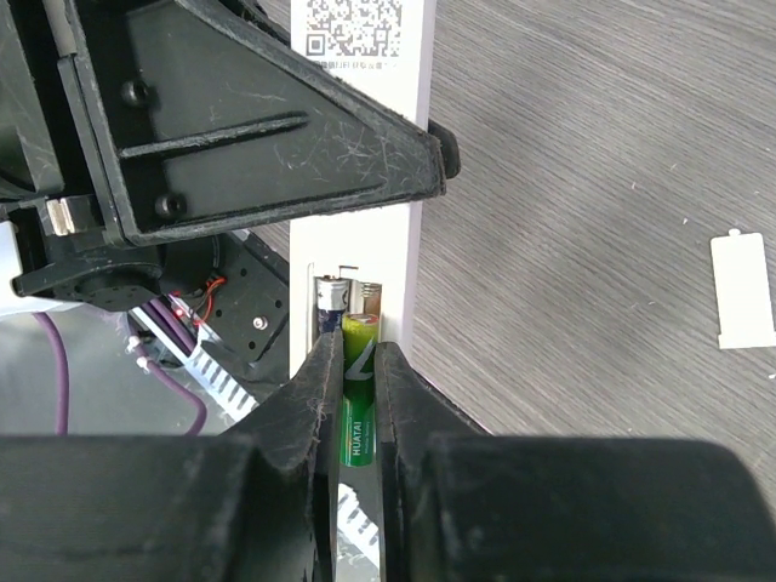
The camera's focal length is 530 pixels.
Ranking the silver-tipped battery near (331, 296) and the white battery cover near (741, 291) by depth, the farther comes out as the white battery cover.
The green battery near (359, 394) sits 14 cm from the camera.
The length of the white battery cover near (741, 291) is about 6 cm.
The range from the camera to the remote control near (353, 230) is 15 cm.
